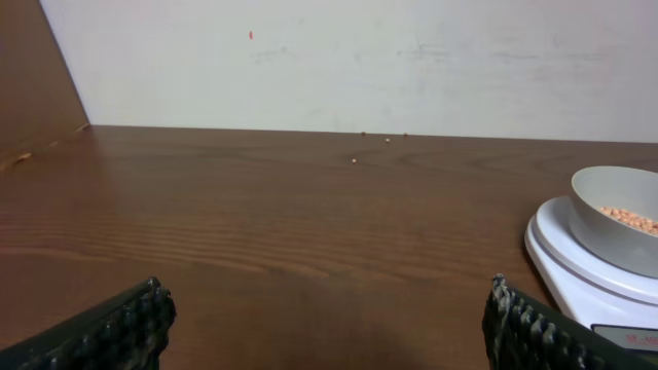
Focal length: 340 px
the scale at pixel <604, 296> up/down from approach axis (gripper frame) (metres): down 0.125
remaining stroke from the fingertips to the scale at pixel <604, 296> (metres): 0.129
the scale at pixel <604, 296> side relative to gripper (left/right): right
